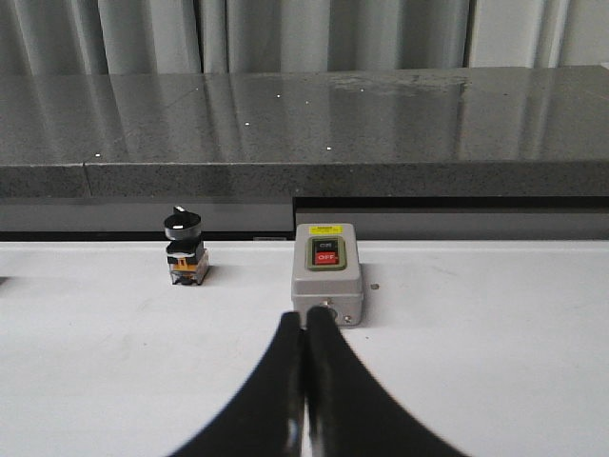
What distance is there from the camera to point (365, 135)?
1.920 ft

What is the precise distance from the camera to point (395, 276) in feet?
1.538

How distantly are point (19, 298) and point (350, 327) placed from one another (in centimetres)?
31.7

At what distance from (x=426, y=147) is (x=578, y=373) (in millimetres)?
275

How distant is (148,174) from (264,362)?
1.495 feet

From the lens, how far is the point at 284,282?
466mm

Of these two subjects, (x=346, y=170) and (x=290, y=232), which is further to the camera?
(x=290, y=232)

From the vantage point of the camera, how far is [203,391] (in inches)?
13.49

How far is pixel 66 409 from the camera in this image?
33.0 centimetres

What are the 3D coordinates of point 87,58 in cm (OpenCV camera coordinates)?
(-49.9, -36.9, 109.9)

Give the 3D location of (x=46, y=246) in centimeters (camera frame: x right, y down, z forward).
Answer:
(-29.4, 3.3, 54.4)

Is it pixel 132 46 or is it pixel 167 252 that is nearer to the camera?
pixel 167 252

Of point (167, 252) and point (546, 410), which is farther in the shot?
point (167, 252)

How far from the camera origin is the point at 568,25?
0.997 meters

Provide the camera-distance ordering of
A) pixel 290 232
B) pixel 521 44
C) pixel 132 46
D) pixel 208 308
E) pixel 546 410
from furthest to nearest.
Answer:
1. pixel 132 46
2. pixel 521 44
3. pixel 290 232
4. pixel 208 308
5. pixel 546 410

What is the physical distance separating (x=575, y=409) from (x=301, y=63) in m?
0.953

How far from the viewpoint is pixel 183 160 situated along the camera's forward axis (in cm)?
51.5

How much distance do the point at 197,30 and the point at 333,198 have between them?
72.3 cm

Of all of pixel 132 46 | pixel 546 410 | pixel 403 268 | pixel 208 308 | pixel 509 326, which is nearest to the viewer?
pixel 546 410

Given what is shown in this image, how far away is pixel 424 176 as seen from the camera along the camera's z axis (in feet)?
1.605

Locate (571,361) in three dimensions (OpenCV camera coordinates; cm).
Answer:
(20.4, 10.9, 35.8)

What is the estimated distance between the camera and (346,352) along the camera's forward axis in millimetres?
90

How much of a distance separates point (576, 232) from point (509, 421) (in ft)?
0.962
